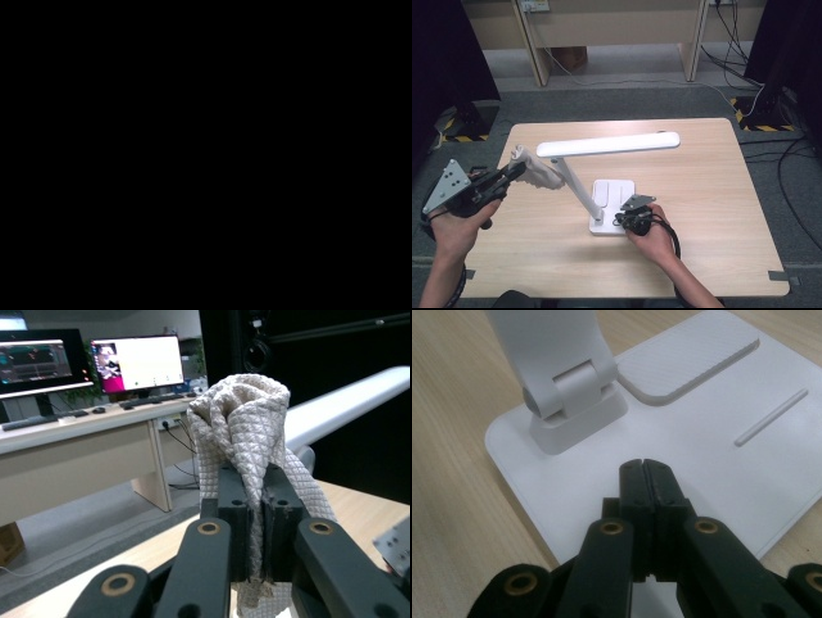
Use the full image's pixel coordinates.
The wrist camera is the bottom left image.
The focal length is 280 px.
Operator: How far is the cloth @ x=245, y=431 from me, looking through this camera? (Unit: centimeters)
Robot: About 9.7 centimeters
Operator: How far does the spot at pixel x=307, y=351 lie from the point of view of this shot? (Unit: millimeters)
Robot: About 1316 millimeters
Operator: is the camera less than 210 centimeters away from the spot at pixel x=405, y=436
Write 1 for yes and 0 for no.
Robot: 1
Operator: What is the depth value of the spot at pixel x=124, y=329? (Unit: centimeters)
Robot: About 658.4 centimeters
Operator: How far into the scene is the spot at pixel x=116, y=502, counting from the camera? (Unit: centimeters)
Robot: About 227.1 centimeters
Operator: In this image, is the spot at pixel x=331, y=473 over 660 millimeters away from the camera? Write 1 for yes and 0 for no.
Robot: 1
